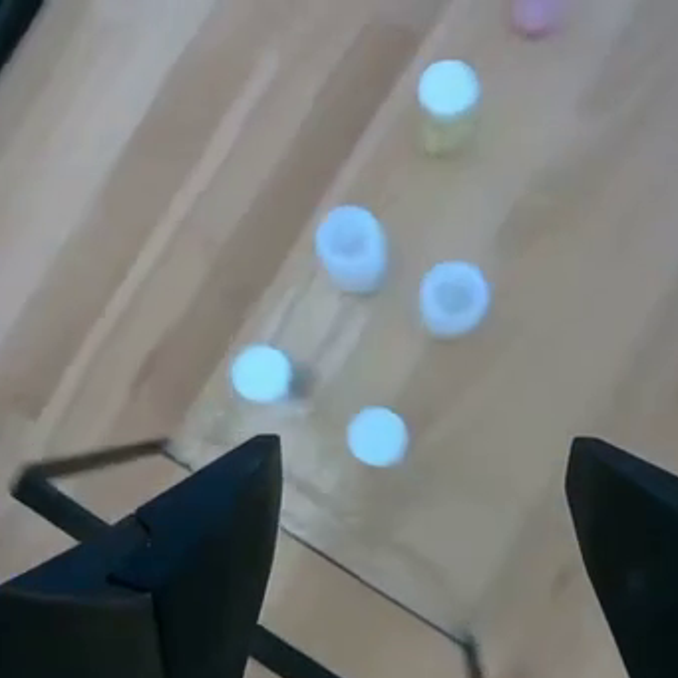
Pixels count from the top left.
(1) If a banner gradually covered the image from the bottom up, which of the small whitish bottle at <450, 82> or the white bottle at <348, 231> would be hidden first?
Solution: the white bottle
(2) From the camera's perspective, is 'to the left of the white bottle at <348, 231>' a wrong description of where the small whitish bottle at <450, 82> is?
Solution: yes
(3) From the camera's view, which side of the white bottle at <348, 231> should I push, right or left, to slide it toward the small whitish bottle at <450, 82>?
Solution: left
